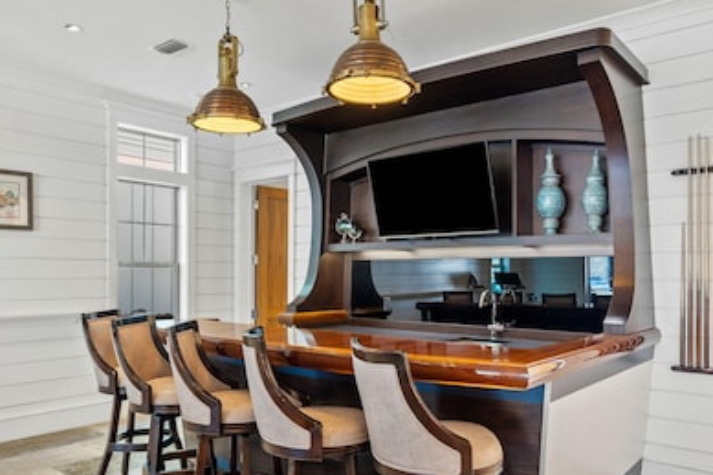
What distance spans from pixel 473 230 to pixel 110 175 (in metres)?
3.38

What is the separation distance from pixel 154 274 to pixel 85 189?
1031mm

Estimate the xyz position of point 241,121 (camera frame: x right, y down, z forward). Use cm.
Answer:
(-65, -65, 349)

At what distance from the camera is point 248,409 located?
269 cm

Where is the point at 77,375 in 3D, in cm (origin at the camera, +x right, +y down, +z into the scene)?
(-235, 118, 519)

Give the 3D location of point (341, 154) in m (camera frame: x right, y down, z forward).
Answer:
(-0.10, -0.63, 4.69)

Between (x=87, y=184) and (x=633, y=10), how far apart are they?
443cm

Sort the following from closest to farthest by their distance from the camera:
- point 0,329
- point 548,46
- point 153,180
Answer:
point 548,46 < point 0,329 < point 153,180

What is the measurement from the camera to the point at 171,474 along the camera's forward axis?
3.05 meters

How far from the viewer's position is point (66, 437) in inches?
190

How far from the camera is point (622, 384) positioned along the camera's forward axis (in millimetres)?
2977

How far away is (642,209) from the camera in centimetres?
338

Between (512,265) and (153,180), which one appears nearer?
(512,265)

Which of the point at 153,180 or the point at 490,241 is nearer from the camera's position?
the point at 490,241

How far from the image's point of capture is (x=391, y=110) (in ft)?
13.7

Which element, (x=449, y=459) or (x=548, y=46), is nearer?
(x=449, y=459)

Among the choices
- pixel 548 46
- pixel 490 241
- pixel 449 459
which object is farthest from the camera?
pixel 490 241

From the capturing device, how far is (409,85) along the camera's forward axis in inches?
107

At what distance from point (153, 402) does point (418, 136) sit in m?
2.42

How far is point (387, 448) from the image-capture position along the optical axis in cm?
210

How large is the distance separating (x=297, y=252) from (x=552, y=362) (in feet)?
12.3

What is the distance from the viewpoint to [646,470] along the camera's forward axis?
3.45 metres

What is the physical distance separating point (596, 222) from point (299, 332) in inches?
72.3
